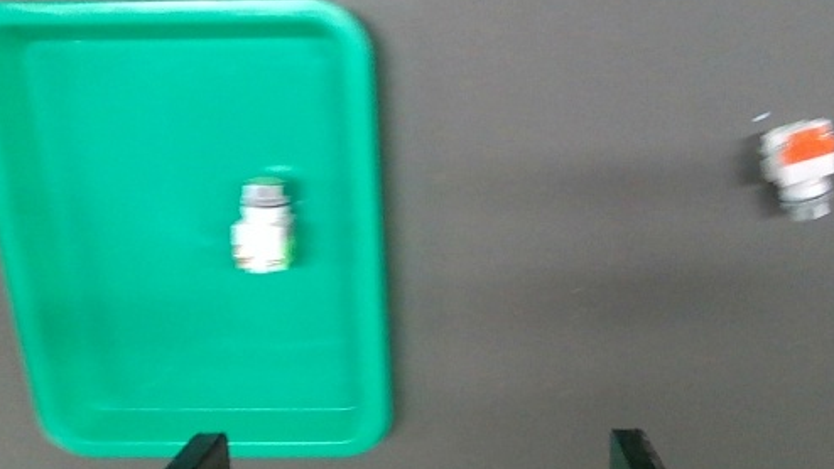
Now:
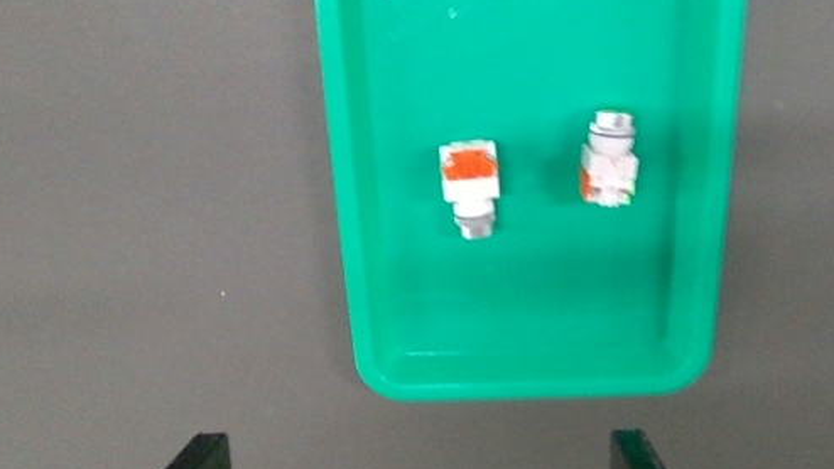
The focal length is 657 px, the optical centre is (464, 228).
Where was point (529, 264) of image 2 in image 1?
[216, 324]
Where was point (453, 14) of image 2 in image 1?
[114, 85]
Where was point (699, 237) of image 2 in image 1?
[360, 305]
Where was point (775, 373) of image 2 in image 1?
[473, 438]
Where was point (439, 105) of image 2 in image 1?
[111, 170]
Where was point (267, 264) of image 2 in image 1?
out of view
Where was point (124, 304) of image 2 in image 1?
out of view
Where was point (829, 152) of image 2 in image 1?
[496, 225]
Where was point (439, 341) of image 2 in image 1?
[137, 397]
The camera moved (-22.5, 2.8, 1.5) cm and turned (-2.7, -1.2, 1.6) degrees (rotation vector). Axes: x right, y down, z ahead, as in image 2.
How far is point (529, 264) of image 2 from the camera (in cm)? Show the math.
Match in image 1: (216, 324)
Lens distortion: small
With the camera's turn undone = (216, 324) rotated by (2.7, 1.2, -1.6) degrees = (235, 299)
Parallax in x = 235 - 529 = -294 px
Pixels from centre = 235 - 464 = -229 px
Depth = (focal length · move right - pixels from centre · move ahead) / parallax = (657 · (-22.5) - (-229) · 1.5) / (-294) = (-14782.5 - (-343.5)) / (-294) = -14439 / (-294) = 49.1 cm
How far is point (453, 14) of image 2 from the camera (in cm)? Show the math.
Match in image 1: (114, 85)
Lens distortion: small
With the camera's turn undone = (114, 85) rotated by (2.7, 1.2, -1.6) degrees = (123, 64)
Parallax in x = 123 - 453 = -330 px
Pixels from centre = 123 - 464 = -341 px
Depth = (focal length · move right - pixels from centre · move ahead) / parallax = (657 · (-22.5) - (-341) · 1.5) / (-330) = (-14782.5 - (-511.5)) / (-330) = -14271 / (-330) = 43.2 cm
